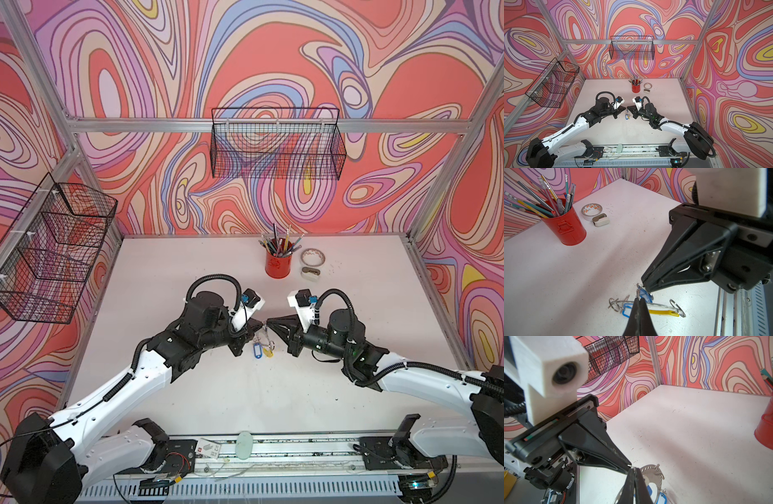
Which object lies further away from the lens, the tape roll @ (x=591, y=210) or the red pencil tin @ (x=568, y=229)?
tape roll

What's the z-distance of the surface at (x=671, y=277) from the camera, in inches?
4.1

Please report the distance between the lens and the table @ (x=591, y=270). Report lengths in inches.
12.1

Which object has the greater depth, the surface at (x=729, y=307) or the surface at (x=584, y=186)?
surface at (x=584, y=186)

